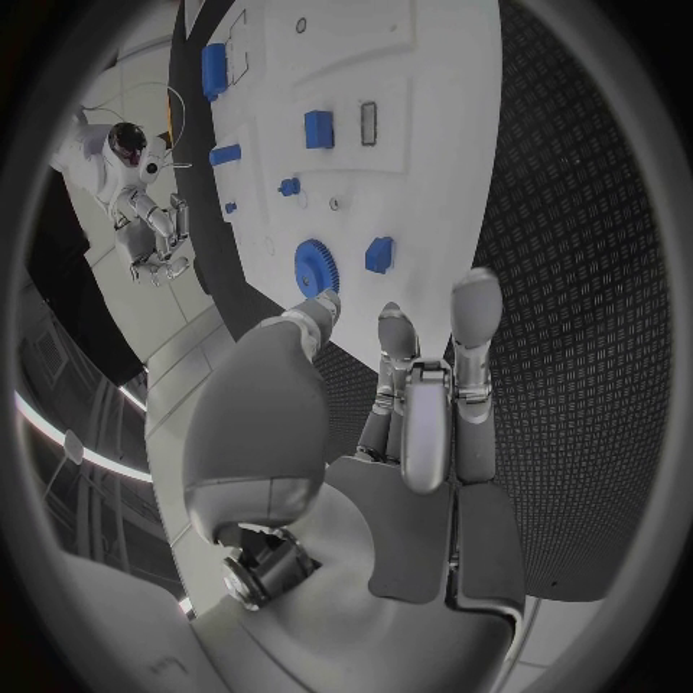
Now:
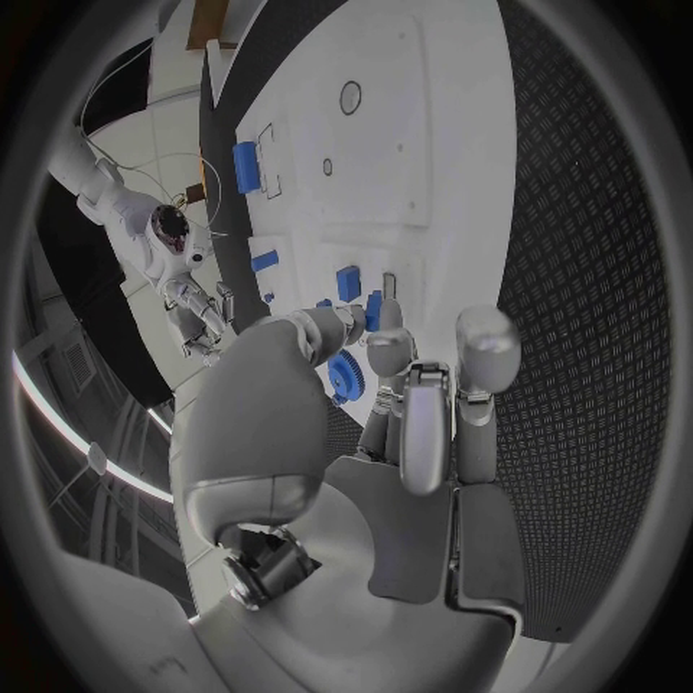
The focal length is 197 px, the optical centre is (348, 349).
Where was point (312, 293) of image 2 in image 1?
[276, 182]
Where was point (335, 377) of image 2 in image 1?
[304, 274]
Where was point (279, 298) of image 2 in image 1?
[241, 206]
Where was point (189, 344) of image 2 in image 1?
[137, 264]
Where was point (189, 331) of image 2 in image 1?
[138, 250]
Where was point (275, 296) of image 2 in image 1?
[237, 206]
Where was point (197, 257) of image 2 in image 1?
[151, 168]
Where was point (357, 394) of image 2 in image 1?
[329, 290]
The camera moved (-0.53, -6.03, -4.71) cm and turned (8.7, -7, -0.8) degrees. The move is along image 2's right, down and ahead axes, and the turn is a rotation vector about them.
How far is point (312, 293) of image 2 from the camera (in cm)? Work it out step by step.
In image 1: (276, 182)
Lens distortion: too large to triangulate
Estimated depth ≈ 24.1 cm
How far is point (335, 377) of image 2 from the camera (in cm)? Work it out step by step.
In image 1: (304, 274)
Lens distortion: too large to triangulate
Estimated depth ≈ 24.6 cm
